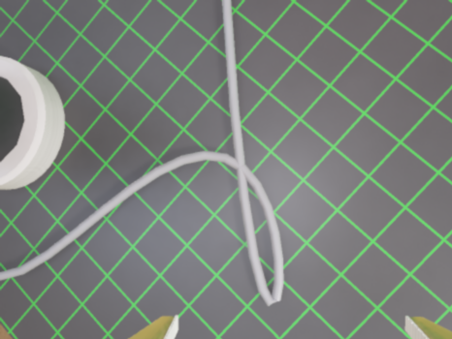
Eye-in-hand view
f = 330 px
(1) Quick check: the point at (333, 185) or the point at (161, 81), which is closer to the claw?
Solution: point at (333, 185)
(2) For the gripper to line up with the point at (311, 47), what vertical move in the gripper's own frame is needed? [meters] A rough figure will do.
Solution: 0.12 up
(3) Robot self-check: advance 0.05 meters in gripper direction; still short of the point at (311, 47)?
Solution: Yes.
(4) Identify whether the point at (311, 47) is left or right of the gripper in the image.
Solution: right
